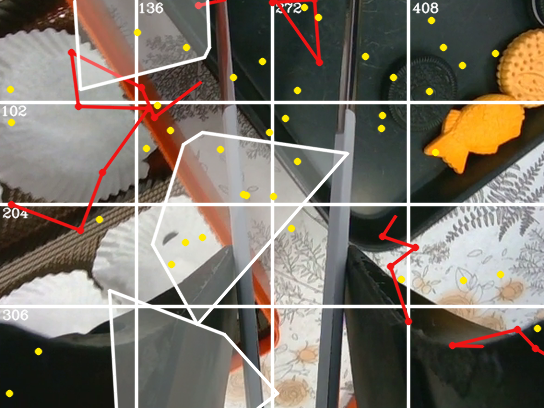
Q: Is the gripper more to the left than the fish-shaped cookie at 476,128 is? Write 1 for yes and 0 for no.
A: 1
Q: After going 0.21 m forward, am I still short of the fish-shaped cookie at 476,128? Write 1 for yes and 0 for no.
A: 0
